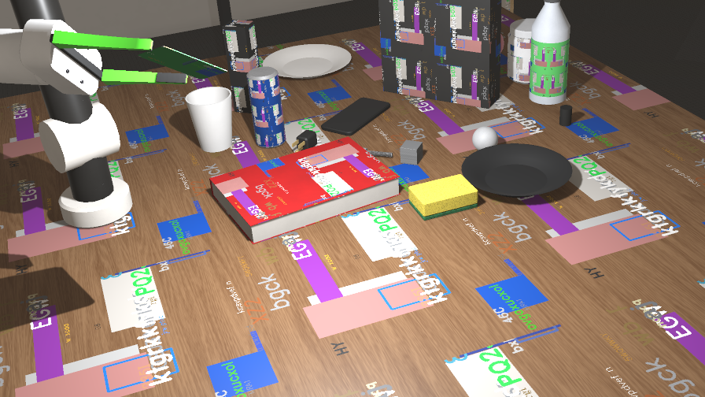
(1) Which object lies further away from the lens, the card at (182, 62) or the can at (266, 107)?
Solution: can
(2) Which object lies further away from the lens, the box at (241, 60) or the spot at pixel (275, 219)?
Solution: box at (241, 60)
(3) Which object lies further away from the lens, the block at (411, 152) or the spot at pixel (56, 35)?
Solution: block at (411, 152)
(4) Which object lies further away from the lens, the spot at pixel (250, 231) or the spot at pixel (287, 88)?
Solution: spot at pixel (287, 88)
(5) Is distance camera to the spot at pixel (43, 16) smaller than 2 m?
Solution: yes
